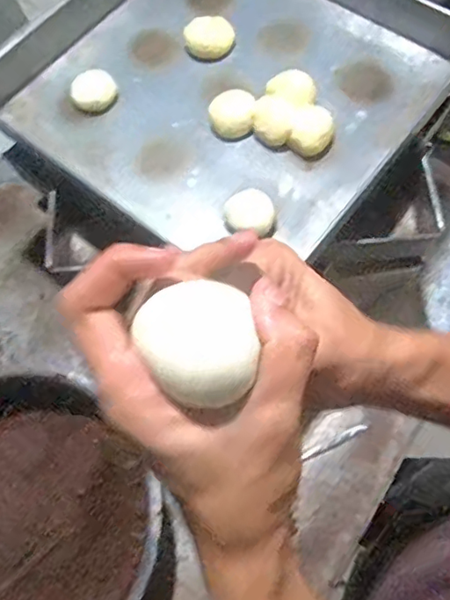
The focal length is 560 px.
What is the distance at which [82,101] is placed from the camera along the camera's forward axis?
2.288 ft

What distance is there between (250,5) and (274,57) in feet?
0.260

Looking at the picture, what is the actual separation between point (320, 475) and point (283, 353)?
58.1 centimetres

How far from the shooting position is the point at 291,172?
0.653 meters

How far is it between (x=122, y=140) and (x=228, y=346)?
529 mm

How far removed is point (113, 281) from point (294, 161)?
18.57 inches

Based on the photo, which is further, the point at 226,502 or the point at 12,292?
the point at 12,292

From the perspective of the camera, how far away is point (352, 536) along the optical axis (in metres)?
0.751

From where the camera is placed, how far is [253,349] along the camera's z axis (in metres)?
0.223

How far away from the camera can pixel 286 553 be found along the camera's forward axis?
26.1 cm

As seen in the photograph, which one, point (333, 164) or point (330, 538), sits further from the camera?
point (330, 538)

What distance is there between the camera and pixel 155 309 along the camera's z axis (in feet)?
0.764

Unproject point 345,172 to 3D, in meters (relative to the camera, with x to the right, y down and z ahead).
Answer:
(0.144, -0.151, 0.657)

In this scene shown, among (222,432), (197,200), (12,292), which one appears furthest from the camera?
(12,292)

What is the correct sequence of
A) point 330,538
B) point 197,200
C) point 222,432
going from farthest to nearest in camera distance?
point 330,538
point 197,200
point 222,432

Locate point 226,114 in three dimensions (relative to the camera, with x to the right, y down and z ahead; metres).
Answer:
(0.002, -0.227, 0.675)

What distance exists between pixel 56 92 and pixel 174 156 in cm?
17.9

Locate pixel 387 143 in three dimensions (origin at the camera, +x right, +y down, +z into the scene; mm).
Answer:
(197, -190, 669)

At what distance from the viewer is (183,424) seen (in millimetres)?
229

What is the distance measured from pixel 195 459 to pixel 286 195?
462mm

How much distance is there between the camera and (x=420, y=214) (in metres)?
0.679

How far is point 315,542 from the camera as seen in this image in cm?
74.5

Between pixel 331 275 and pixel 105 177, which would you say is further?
pixel 331 275
